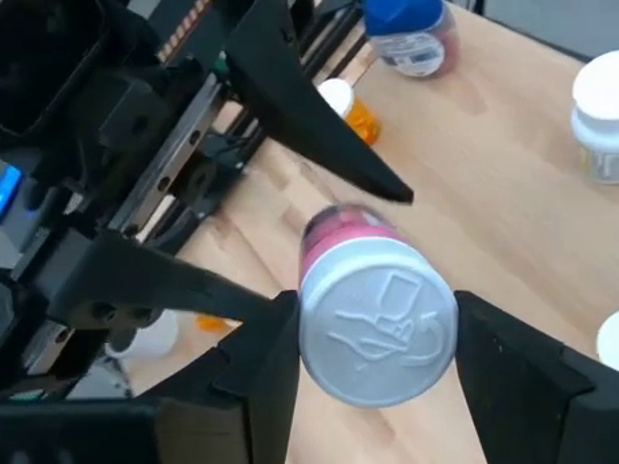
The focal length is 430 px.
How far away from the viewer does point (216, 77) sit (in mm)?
158

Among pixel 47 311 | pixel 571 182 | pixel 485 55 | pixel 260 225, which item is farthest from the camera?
pixel 260 225

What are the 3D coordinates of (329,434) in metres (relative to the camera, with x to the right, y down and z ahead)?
(0.025, 0.249, 0.528)

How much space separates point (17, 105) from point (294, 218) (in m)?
0.528

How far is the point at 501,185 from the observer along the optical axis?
13.55 inches

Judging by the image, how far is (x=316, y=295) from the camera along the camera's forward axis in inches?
3.78

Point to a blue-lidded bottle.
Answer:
(404, 24)

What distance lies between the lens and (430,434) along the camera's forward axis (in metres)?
0.462

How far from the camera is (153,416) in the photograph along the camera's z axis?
0.122 ft

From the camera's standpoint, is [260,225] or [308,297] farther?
[260,225]

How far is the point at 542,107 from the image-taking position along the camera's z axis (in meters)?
0.340

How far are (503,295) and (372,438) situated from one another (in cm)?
27.1

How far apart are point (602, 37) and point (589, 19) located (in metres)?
0.081

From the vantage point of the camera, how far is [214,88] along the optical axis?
0.158 metres

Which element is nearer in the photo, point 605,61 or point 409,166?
point 605,61

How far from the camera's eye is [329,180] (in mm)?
632

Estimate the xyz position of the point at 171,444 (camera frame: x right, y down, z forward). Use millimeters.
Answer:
(-13, 20, 40)

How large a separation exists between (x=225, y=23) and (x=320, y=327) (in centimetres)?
11.9
